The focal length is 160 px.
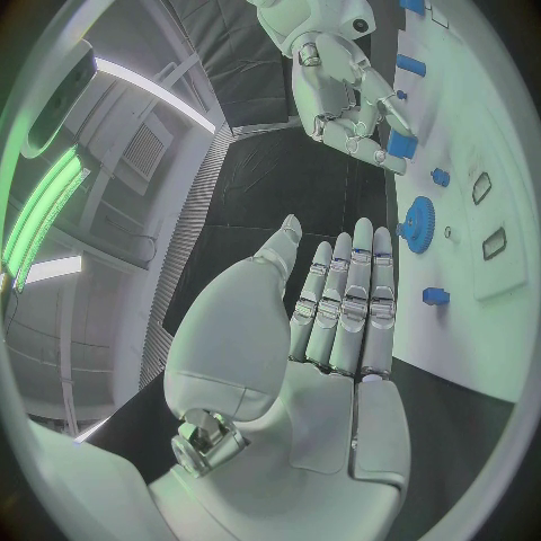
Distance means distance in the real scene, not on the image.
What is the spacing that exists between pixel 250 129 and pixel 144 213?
1.448 meters

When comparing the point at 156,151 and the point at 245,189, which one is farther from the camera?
the point at 156,151

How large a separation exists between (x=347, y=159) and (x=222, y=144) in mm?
1349

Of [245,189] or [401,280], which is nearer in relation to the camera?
[401,280]

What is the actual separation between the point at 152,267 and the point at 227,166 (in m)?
1.143

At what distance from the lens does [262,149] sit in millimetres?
1052

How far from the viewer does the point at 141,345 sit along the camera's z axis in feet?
3.925

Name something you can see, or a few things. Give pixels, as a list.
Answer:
- green light strip [41,209]

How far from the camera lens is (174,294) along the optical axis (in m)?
1.061

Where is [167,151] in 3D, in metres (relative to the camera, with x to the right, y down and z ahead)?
(-1.435, -1.321, 1.526)

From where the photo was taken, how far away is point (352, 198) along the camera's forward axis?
25.66 inches

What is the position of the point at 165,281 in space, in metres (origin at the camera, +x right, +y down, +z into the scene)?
(-1.049, 0.066, 1.264)

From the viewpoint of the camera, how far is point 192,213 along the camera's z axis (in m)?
1.309

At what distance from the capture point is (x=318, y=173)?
0.780 m

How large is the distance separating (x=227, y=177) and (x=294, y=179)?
64.3 centimetres

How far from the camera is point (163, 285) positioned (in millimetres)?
1258

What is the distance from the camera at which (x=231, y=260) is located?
91.5 centimetres

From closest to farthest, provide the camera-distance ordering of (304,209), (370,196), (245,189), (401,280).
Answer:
(401,280) → (370,196) → (304,209) → (245,189)
